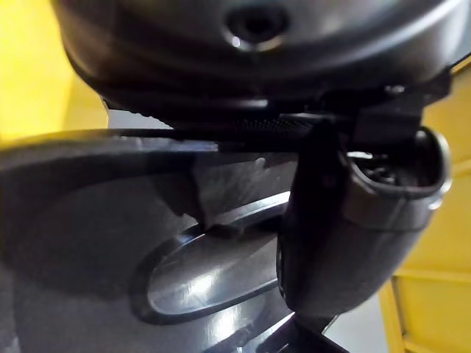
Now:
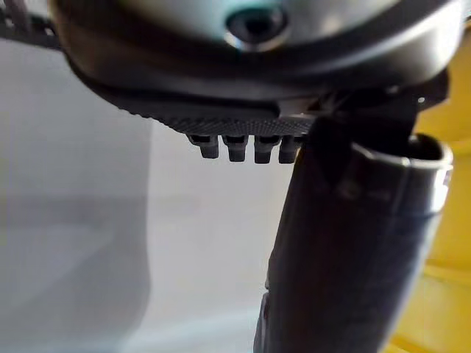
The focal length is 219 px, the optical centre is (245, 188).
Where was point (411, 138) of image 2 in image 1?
on the gripper
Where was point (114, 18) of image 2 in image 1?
on the gripper
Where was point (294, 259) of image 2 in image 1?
on the gripper
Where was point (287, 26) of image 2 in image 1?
on the gripper
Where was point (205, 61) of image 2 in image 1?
on the gripper
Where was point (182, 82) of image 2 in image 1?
on the gripper
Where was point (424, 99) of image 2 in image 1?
on the gripper
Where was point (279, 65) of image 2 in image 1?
on the gripper
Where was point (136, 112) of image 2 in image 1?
on the gripper
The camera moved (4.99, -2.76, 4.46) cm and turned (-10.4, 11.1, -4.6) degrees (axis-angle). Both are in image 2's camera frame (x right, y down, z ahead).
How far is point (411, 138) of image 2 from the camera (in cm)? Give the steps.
Same point in image 1: it moves with the camera, so can't triangulate
Estimated depth ≈ 5.0 cm
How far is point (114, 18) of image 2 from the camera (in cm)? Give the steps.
Same point in image 1: it moves with the camera, so can't triangulate
Estimated depth ≈ 4.1 cm
